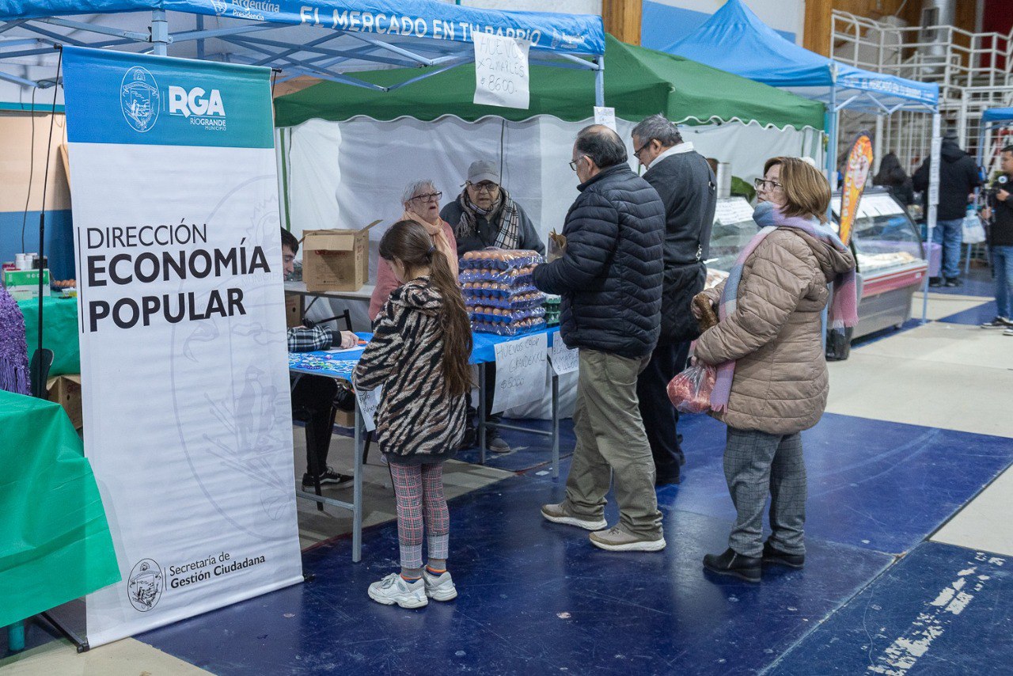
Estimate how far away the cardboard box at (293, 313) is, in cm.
673.8
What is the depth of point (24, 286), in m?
5.527
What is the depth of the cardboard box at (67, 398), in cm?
534.0
